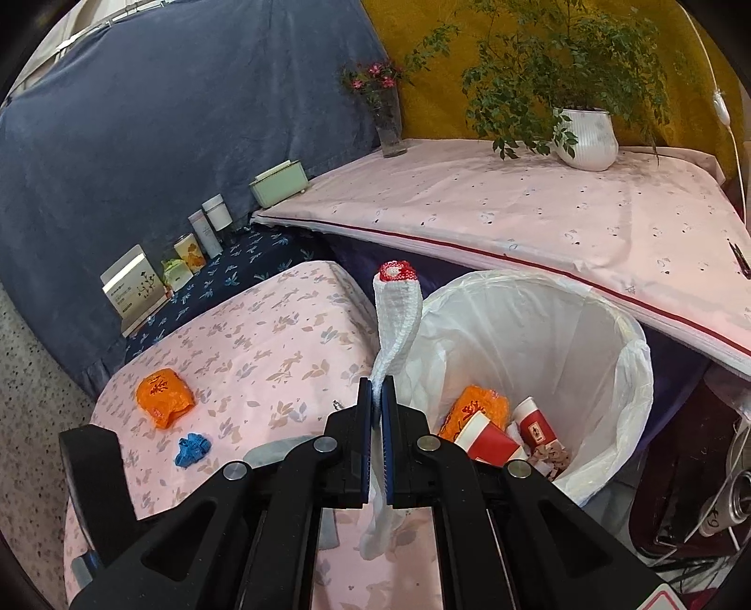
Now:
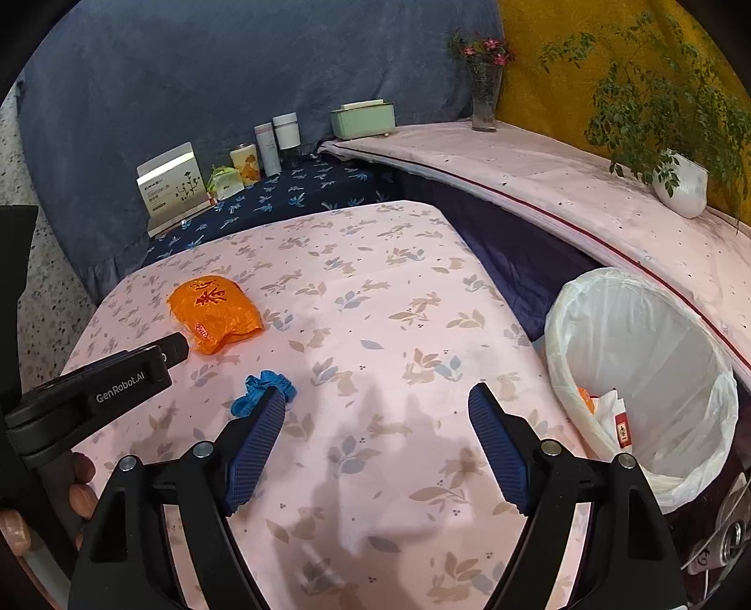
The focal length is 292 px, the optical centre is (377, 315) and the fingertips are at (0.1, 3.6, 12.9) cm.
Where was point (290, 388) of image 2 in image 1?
[205, 442]
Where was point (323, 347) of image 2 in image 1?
[226, 411]
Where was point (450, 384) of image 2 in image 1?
[297, 425]
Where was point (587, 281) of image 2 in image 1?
[437, 299]
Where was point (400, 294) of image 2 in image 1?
[276, 358]
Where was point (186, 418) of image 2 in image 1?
[155, 474]
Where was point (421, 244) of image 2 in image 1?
[299, 307]
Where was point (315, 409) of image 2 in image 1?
[220, 454]
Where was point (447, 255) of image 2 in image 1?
[315, 312]
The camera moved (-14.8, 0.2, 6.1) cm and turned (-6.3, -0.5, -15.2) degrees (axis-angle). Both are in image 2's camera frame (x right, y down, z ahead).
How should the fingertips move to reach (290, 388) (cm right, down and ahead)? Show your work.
Same point in image 1: (205, 442)
Lens distortion: too large to triangulate
Estimated depth: about 21.0 cm
Right of the camera: about -6.6 cm
Down from the camera: about 5.5 cm
Offset = (right, down, depth) - fingertips = (-6.6, 5.5, 21.0) - (0.1, 3.6, 12.9) = (-6.7, 1.9, 8.1) cm
Between the fingers? no
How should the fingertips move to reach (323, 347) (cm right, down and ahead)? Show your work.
Same point in image 1: (226, 411)
Lens distortion: too large to triangulate
Estimated depth: about 24.5 cm
Right of the camera = (x - centre x) * depth / focal length = (323 - 377) * 24.5 / 292 = -4.5 cm
Down from the camera = (y - centre y) * depth / focal length = (347 - 315) * 24.5 / 292 = 2.7 cm
Offset = (right, down, depth) - fingertips = (-4.5, 2.7, 24.5) - (0.1, 3.6, 12.9) = (-4.6, -0.9, 11.6) cm
Between the fingers? no
